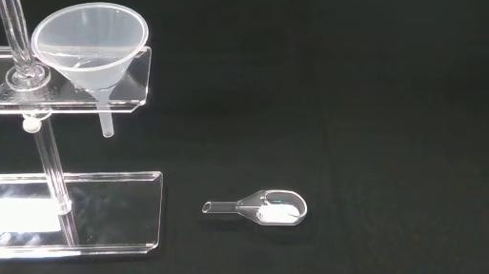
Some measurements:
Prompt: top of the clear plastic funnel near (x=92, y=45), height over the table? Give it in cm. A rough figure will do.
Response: 22 centimeters

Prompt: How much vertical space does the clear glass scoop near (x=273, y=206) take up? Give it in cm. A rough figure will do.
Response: 2 centimeters

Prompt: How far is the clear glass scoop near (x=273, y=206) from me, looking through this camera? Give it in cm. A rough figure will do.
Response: 60 centimeters

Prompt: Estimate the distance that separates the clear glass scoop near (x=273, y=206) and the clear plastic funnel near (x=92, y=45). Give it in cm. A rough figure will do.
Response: 25 centimeters

